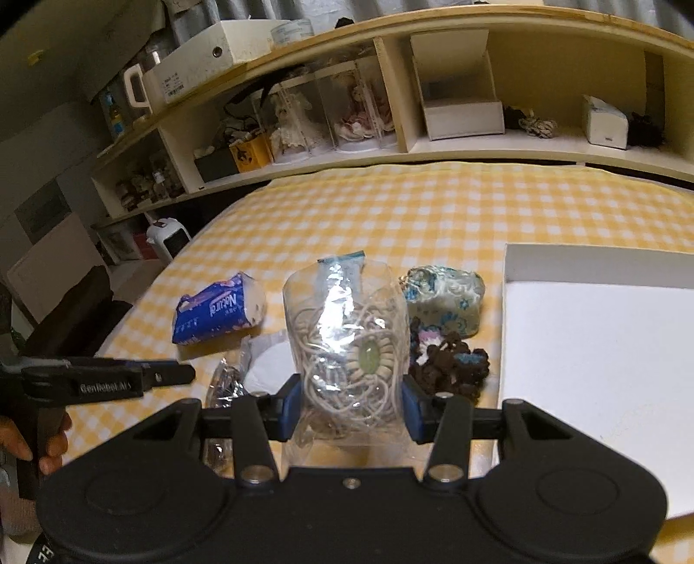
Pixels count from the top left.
viewer distance to the floral pouch at (447,295): 0.30 m.
greater camera distance (the spot at (493,507), the blue tissue pack at (217,313)): The blue tissue pack at (217,313).
the spot at (457,96) camera range: 0.63 m.
Distance (the spot at (558,67), the blue tissue pack at (217,313)): 0.87 m.
